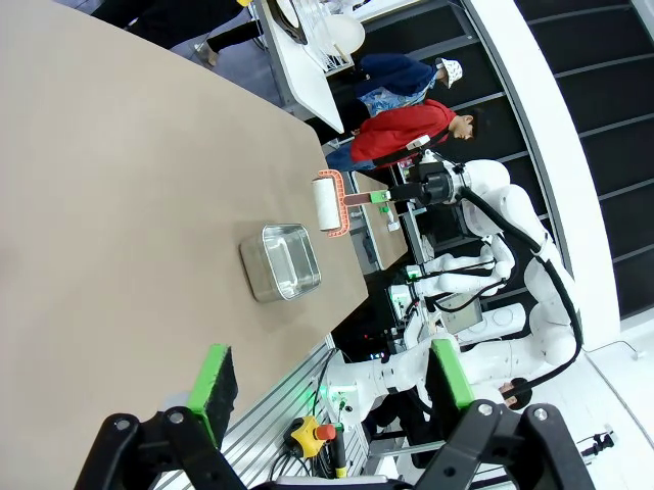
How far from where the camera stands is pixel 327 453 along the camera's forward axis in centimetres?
88.7

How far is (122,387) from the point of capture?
317 mm

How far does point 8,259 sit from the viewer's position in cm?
23.8

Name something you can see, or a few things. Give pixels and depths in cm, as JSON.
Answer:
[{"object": "wrists", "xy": [437, 184], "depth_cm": 72.5}, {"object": "white plate", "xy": [346, 31], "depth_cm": 169.4}]

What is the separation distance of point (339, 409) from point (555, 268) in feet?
2.212

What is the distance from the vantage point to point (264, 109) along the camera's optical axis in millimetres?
854

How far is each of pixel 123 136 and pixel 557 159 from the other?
4386mm

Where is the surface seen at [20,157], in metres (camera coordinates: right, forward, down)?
(-0.296, 0.265, -0.091)

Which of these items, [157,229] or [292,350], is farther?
[292,350]

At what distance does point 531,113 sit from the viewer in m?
3.605

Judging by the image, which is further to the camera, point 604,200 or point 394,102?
point 604,200

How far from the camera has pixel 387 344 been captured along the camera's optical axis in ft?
6.787

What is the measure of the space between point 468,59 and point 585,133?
65.34 inches

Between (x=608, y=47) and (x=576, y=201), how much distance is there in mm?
2125

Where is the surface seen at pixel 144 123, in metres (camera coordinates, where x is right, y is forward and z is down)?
(-0.252, 0.453, -0.178)

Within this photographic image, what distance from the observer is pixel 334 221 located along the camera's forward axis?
2.367 ft

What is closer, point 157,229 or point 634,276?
point 157,229

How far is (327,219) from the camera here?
2.366 feet
